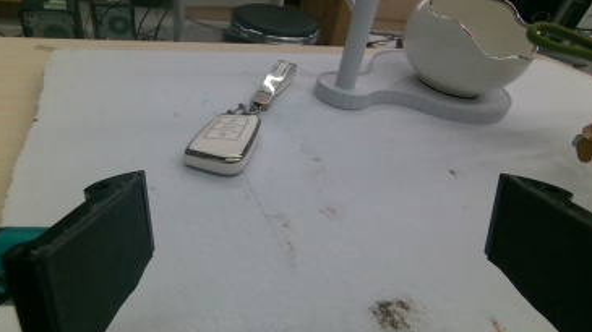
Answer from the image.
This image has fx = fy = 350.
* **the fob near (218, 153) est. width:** 0.039 metres
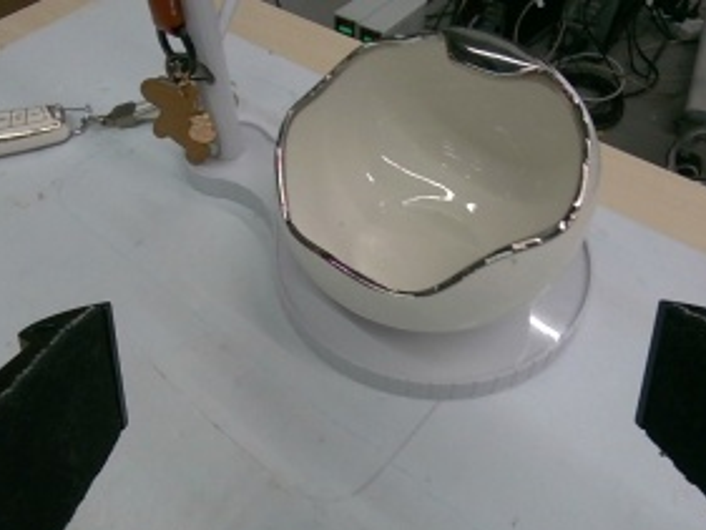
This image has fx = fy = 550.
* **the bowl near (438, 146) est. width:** 0.124 metres
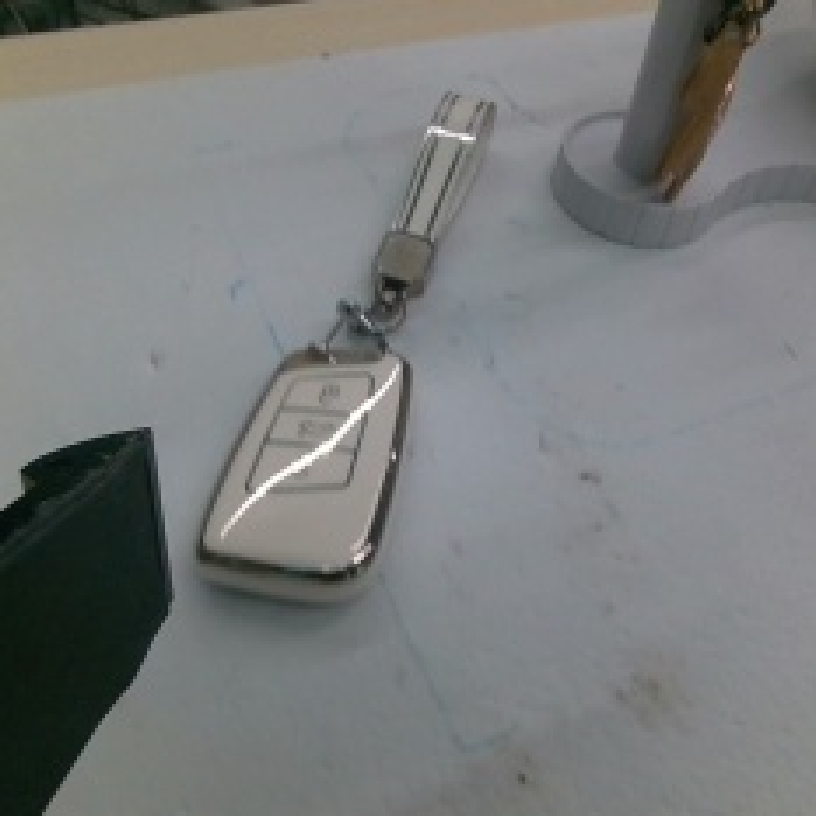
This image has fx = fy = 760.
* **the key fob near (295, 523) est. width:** 0.037 metres
